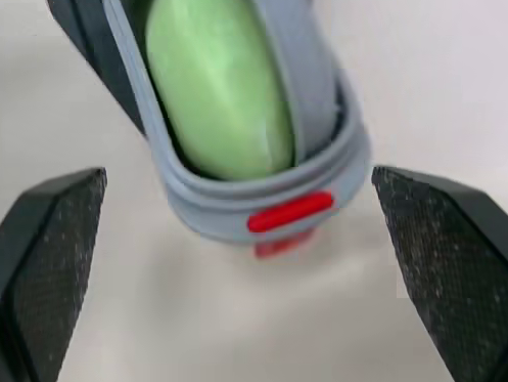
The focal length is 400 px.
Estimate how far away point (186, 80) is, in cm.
8.2
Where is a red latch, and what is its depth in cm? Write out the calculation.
Pixel: (287, 212)
Edge pixels: (248, 227), (331, 195)
Size in pixels = sqrt((331 - 248)^2 + (227 - 195)^2) = 89 px
Physical size: about 1.9 cm
Distance = focal length * physical size / size in pixels = 400 * 1.9 / 89 = 8.5 cm
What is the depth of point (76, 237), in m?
0.08
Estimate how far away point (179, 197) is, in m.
0.09
